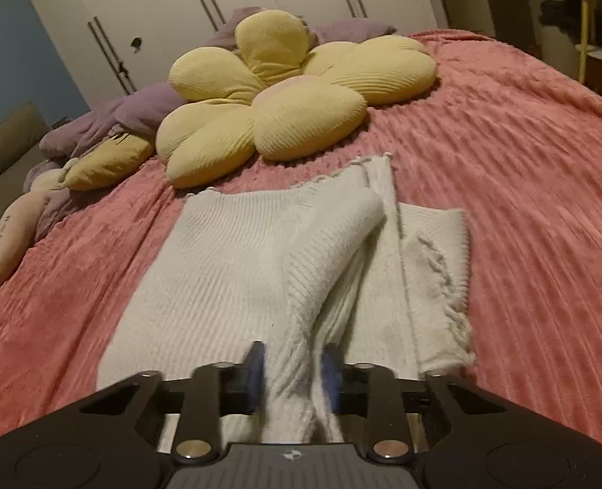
Operator: Compare the depth of pixel (x=301, y=303) and pixel (x=385, y=106). Which is farther?
Robot: I think pixel (x=385, y=106).
Operator: How far from the camera would you say pixel (x=200, y=133) is in cm? No need to be exact.
Robot: The depth is 46 cm.
Operator: Find the distance between pixel (x=486, y=327) and the camera. (Unit: cm) No need to be exact.
Robot: 15 cm.
Operator: Which is the more faraway one, pixel (x=324, y=343) or pixel (x=111, y=167)?
Robot: Pixel (x=111, y=167).
Operator: 10 cm: is pixel (x=532, y=175) farther than that from the camera? True or false?
Robot: True.
Operator: From pixel (x=486, y=327), how far is pixel (x=111, y=167) in cm? No need to be exact.
Robot: Estimated: 81 cm.
